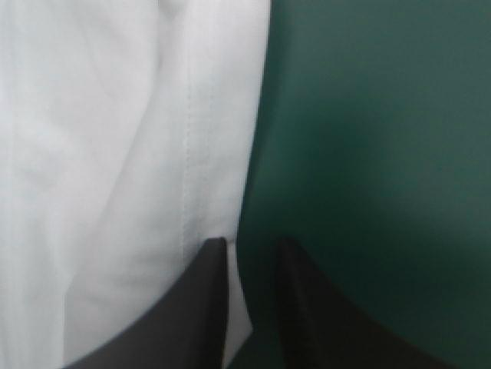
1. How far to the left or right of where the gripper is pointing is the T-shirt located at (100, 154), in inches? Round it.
Left 2 in
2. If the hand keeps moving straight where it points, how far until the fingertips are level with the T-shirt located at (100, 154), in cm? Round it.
2 cm
